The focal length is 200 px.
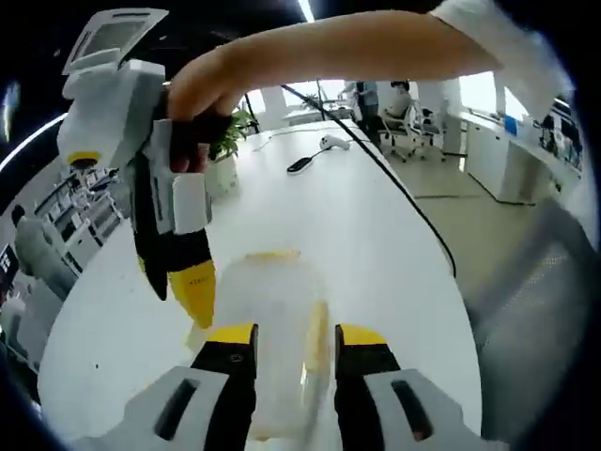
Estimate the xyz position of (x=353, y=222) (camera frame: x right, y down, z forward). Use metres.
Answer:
(0.100, -0.018, 0.347)

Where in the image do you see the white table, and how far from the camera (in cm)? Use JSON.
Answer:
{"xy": [376, 225], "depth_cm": 32.6}

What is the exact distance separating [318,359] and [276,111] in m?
4.17

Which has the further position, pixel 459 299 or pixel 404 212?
pixel 404 212

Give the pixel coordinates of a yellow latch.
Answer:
(271, 256)

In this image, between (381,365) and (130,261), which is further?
(130,261)

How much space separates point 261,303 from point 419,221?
298mm

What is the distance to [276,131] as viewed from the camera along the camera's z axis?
148.3 cm

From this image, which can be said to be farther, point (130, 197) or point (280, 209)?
point (280, 209)

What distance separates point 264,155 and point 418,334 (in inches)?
34.86

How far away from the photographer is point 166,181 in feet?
0.28

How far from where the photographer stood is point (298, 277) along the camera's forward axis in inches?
10.85

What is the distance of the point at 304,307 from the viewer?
23.5 centimetres

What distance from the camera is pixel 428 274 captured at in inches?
8.76

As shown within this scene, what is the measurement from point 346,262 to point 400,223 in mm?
133

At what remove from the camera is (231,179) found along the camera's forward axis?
54.7cm

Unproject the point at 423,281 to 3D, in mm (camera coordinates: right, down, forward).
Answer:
(166, 64, 218)

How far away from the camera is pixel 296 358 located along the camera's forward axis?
0.18m

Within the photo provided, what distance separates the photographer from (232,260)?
0.33 meters
